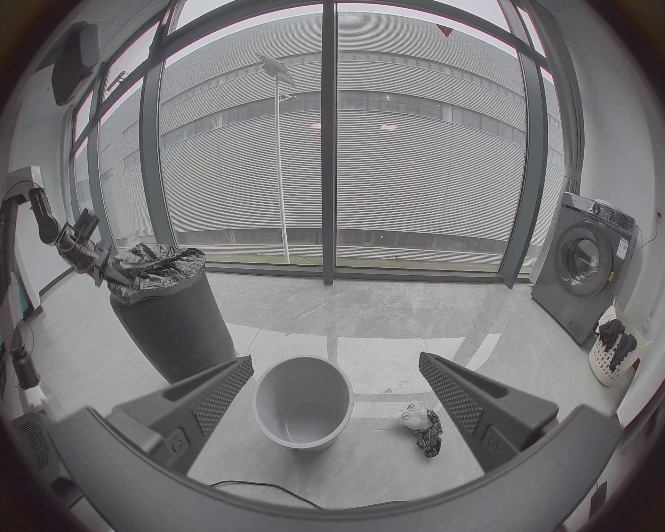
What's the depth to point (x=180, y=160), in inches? around 37.1 inches
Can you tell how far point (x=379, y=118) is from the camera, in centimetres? around 78.3 centimetres
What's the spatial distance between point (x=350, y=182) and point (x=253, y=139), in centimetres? around 64.5 centimetres
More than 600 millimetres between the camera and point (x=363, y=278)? yes
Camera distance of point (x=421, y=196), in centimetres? around 94.3 centimetres
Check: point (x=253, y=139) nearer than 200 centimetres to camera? yes
